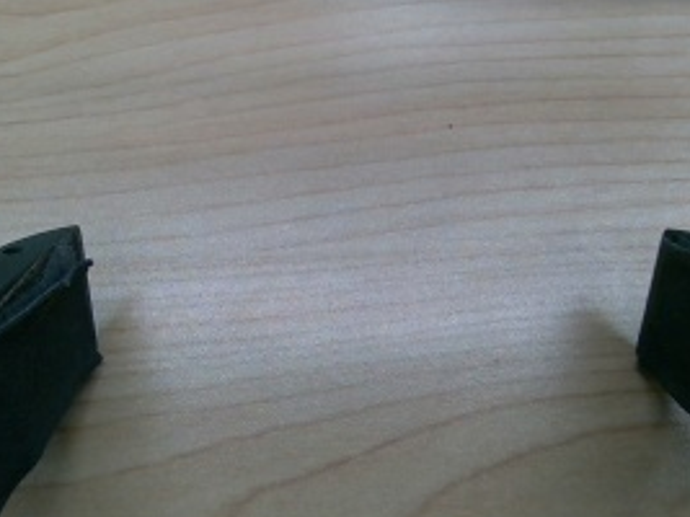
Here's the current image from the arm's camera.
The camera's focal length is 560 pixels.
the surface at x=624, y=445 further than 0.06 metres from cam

yes

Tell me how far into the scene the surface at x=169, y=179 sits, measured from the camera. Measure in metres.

Roughly 0.109 metres from the viewpoint.

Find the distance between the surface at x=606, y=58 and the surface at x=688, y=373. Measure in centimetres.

Roughly 7.6 centimetres.

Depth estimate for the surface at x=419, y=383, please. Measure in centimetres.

It's roughly 9.7 centimetres from the lens.

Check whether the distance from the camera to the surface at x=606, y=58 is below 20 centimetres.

yes

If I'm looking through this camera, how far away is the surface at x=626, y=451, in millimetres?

About 95 millimetres.

